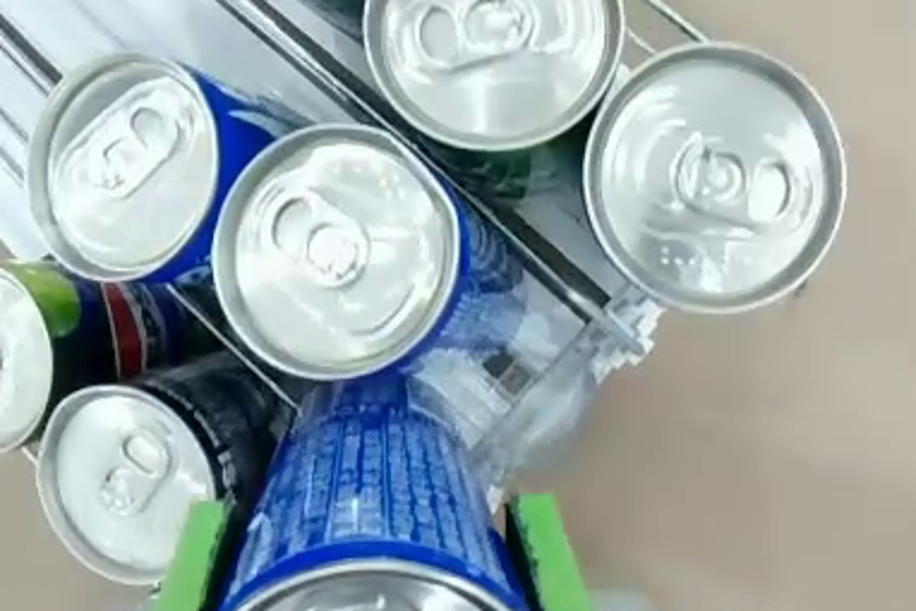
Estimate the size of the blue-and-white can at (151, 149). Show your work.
Actual size ≈ 5.2 cm
Opposite edges: (88, 275), (191, 70)
Apparent size = √((191 - 88)² + (275 - 70)²) = 229 px
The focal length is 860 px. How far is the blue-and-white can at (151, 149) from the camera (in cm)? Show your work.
Distance from the camera = focal length · actual size / apparent size = 860 · 5.2 / 229 = 19.5 cm
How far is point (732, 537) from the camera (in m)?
0.292
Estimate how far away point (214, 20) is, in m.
0.322
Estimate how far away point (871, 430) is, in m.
0.279
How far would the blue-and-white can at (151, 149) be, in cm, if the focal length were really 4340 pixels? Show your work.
Distance from the camera = focal length · actual size / apparent size = 4340 · 5.2 / 229 = 98.6 cm
